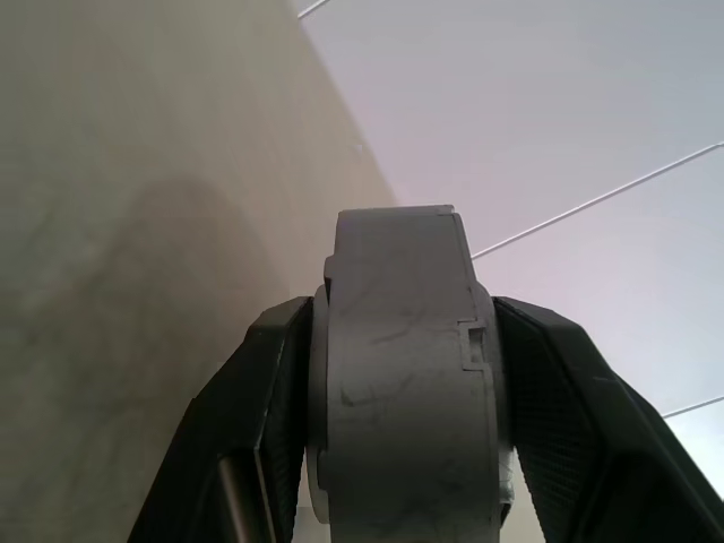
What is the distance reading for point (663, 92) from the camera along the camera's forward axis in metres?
0.49

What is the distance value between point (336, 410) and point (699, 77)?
60.6 cm

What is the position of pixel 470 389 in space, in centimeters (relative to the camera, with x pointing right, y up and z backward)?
(1.8, -1.9, -7.2)

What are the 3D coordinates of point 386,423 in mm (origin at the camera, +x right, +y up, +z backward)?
(4, -24, -71)

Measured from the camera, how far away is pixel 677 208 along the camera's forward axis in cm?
53.6

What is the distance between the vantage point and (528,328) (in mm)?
78

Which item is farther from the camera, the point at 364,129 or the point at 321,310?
the point at 364,129

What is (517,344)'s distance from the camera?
0.08 meters

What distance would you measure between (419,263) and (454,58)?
1.583 ft

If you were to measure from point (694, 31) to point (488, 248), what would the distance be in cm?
31.7

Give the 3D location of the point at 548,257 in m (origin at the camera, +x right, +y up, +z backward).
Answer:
(0.246, 0.023, -0.578)

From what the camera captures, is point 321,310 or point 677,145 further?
point 677,145

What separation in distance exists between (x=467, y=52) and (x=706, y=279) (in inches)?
16.70

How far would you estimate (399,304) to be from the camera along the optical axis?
8.3cm

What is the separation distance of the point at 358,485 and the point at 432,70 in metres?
0.52

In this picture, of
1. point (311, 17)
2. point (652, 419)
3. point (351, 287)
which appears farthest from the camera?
point (311, 17)

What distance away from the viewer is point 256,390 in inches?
2.53

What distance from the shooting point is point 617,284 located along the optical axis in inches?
22.92

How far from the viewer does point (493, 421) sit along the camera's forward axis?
0.07m

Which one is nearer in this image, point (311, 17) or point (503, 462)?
point (503, 462)

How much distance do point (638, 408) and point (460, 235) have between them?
0.160 ft

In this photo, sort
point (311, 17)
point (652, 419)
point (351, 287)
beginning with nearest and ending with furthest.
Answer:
1. point (652, 419)
2. point (351, 287)
3. point (311, 17)

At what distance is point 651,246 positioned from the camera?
557mm
